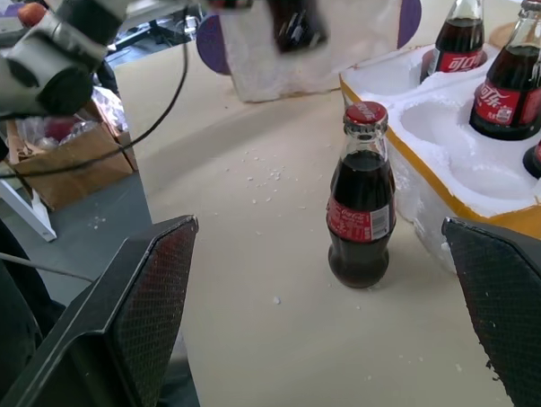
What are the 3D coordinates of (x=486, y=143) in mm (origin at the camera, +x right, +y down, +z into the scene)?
(208, -58, 336)

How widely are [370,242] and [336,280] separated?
0.079 metres

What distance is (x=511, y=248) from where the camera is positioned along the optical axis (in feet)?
0.241

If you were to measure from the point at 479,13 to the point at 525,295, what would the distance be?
412 mm

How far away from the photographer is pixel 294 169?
1.514ft

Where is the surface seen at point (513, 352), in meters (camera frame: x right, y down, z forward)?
(0.050, 0.030, 0.072)

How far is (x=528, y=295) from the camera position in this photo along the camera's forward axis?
0.220 feet

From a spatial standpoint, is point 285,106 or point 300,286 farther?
point 285,106

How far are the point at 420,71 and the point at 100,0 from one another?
1.181 ft

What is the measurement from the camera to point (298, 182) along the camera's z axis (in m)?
0.445

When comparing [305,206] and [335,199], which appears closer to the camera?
[335,199]

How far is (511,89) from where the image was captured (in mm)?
310

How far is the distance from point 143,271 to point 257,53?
0.510 metres

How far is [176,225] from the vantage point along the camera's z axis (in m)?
0.090

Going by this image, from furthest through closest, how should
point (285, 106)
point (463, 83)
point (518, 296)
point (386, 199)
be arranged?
point (285, 106), point (463, 83), point (386, 199), point (518, 296)

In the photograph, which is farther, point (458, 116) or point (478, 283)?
point (458, 116)

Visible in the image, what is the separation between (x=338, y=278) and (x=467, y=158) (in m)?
0.164

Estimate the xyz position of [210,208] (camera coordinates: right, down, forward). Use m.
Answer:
(-0.074, 0.007, 0.436)

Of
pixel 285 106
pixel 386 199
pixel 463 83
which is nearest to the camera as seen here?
pixel 386 199

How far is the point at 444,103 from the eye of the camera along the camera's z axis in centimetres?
35.6

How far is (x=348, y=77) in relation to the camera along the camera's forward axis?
16.61 inches

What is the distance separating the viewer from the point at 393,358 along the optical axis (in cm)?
29.0
